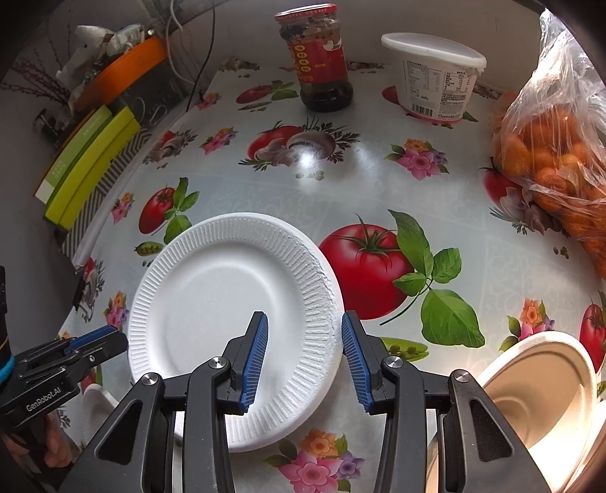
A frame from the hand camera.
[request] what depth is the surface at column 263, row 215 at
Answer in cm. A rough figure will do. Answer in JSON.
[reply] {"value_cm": 17}
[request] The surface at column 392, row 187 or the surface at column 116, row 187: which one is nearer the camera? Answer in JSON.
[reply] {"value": "surface at column 392, row 187"}
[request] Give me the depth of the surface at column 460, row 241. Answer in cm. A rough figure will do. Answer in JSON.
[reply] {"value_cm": 14}
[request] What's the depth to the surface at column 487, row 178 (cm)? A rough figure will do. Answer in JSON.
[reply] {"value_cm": 16}
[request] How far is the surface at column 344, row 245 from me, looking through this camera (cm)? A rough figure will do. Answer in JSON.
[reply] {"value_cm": 16}
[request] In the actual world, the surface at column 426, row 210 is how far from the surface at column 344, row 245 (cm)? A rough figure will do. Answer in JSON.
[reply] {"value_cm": 7}
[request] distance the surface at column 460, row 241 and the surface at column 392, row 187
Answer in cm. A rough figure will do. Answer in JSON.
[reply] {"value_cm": 7}
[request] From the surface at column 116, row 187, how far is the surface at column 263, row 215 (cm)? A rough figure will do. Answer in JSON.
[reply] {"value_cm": 40}
